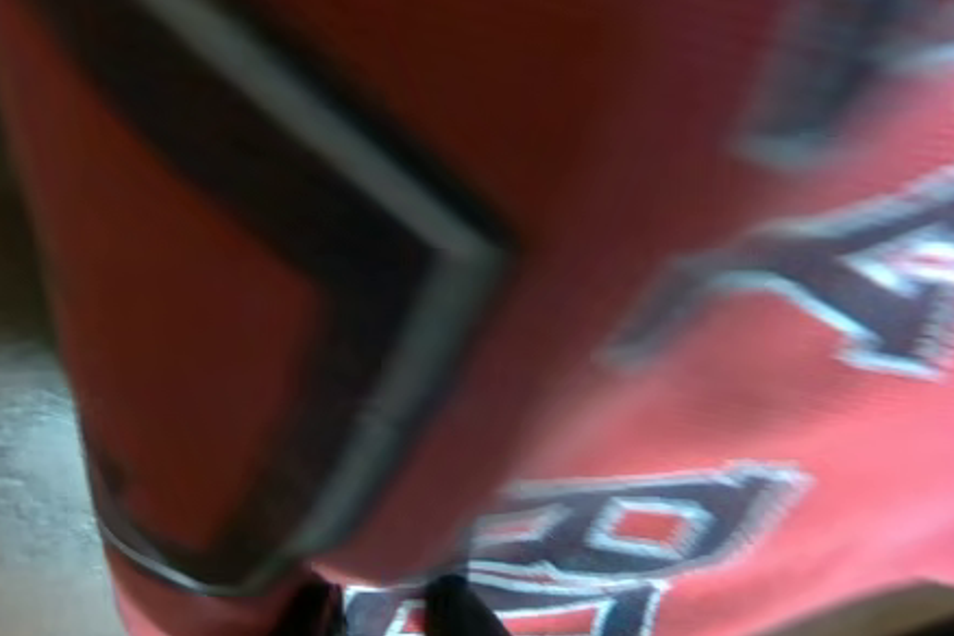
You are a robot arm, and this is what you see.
In the image, should the red fabric @ <582, 81> move up or down to reach the T-shirt @ <563, 262>?
A) down
B) up
A)
Which direction should the gripper move sideways to line up with the red fabric @ <582, 81>?
A) right
B) left
A)
To bring the T-shirt @ <563, 262> into line with the stationary gripper, toward which side of the picture should it be moved?
A) left
B) right
A)
